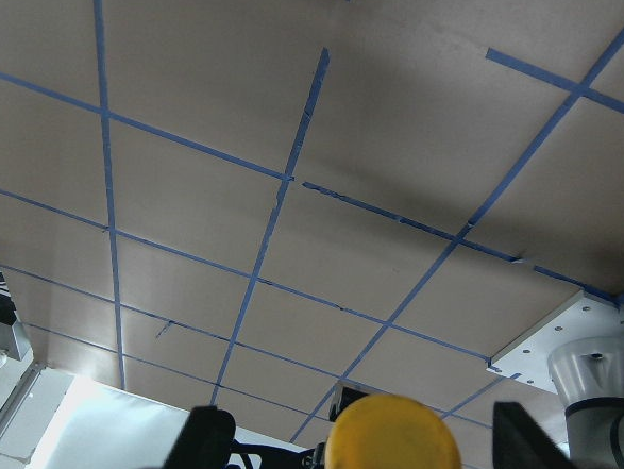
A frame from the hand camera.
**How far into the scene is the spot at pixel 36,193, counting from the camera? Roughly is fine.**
77 centimeters

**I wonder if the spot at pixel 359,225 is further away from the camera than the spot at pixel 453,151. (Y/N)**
Y

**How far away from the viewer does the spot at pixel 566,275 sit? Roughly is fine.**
67 centimeters

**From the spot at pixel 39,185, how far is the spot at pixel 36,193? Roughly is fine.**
2 centimeters

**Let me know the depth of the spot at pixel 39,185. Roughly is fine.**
76 centimeters

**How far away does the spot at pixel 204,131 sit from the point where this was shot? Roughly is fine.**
61 centimeters

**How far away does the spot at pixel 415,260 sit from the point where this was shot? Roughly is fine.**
71 centimeters

